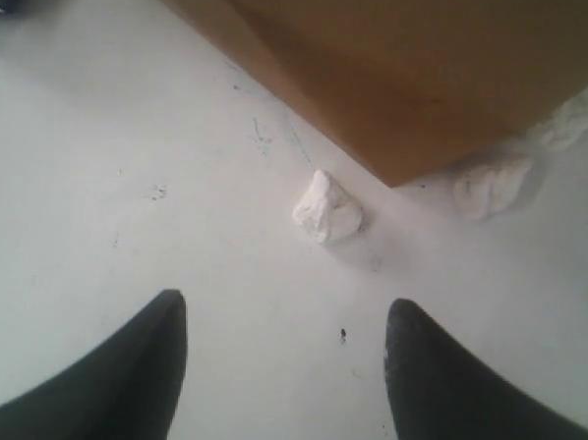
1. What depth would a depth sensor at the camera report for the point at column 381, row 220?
Roughly 189 millimeters
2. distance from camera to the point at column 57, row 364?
Roughly 186 millimeters
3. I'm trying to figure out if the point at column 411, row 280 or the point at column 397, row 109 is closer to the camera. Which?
The point at column 397, row 109
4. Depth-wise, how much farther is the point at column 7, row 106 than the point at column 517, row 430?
Roughly 142 millimeters
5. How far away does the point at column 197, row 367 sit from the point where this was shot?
Roughly 183 millimeters
